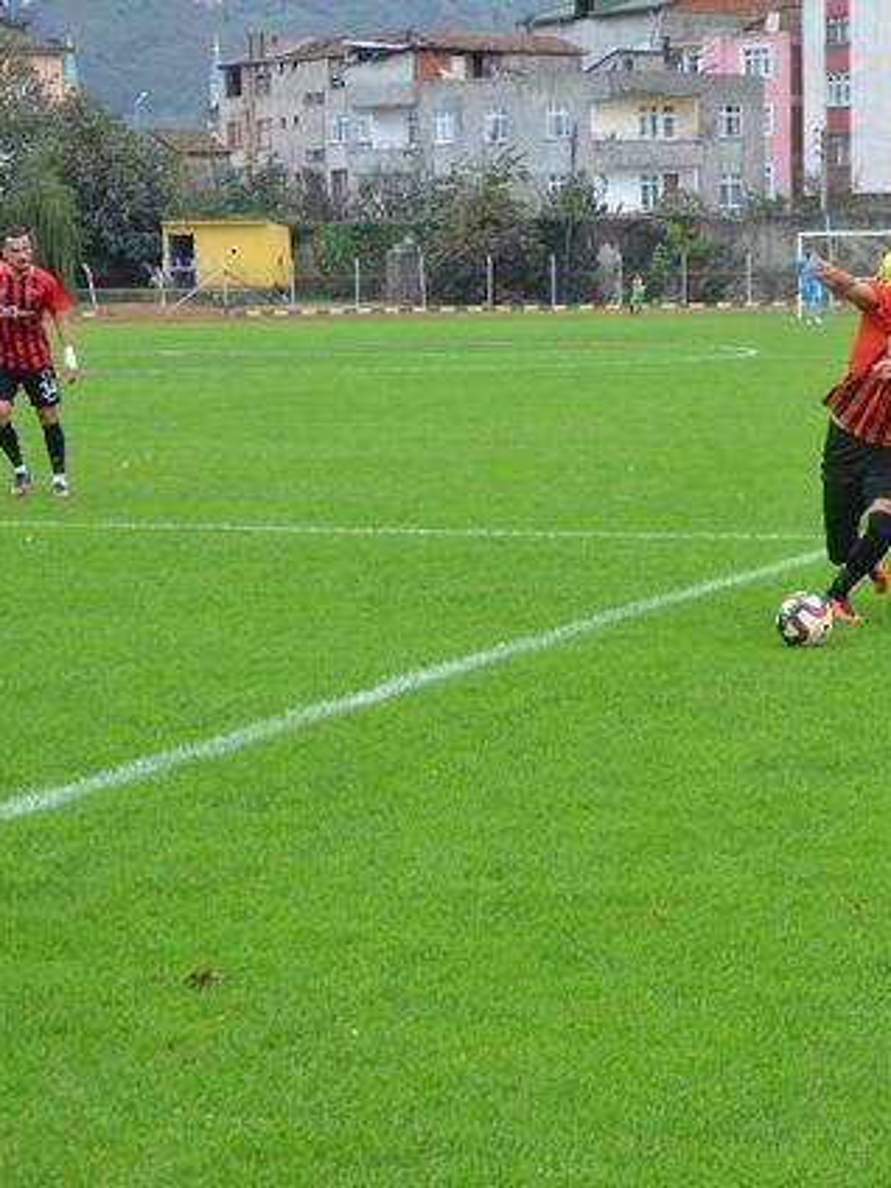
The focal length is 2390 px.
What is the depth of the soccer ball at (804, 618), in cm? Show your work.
Edge pixels: (775, 618), (834, 618)
Physical size ≈ 28.9 cm
Size in the image = 834 - 775 = 59 px
Depth = focal length · physical size / size in the image = 2390 · 28.9 / 59 = 1170.7 cm
